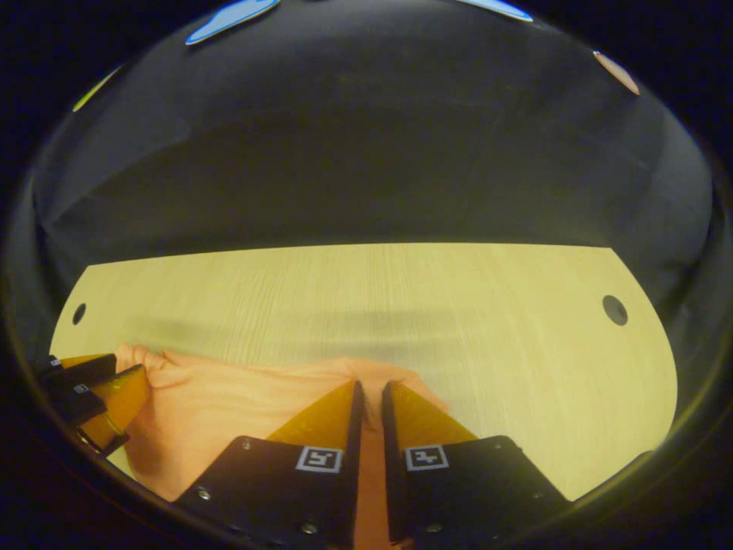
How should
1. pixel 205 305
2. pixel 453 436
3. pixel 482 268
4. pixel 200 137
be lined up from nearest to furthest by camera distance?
pixel 453 436 → pixel 200 137 → pixel 205 305 → pixel 482 268

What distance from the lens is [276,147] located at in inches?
9.21

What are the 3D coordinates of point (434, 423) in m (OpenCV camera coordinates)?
(0.030, 0.075, 0.087)

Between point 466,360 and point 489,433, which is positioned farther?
point 466,360

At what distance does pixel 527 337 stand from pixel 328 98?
384mm

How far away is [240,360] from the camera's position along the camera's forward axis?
0.231 meters

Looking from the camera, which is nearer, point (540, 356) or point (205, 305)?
point (540, 356)

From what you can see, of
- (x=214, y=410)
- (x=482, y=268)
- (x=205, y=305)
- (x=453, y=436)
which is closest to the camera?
(x=453, y=436)

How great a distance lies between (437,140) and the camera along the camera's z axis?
233mm

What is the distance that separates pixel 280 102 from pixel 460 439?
1.102 feet

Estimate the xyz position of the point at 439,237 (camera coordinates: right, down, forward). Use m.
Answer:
(0.107, -0.064, 0.347)

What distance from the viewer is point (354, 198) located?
0.295 m

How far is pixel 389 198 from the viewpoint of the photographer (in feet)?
0.974

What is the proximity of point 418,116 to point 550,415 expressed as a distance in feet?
1.287

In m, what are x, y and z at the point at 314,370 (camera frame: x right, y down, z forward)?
(-0.050, 0.102, 0.214)

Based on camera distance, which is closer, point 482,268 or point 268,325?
point 268,325

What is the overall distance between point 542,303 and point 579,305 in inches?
3.24

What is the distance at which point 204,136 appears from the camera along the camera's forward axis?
0.673ft

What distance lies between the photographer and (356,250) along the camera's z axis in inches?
14.90

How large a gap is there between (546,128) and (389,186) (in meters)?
0.238

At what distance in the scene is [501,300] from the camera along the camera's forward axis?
0.959ft

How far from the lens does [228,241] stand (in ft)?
1.131

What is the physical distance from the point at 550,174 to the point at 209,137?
453 mm
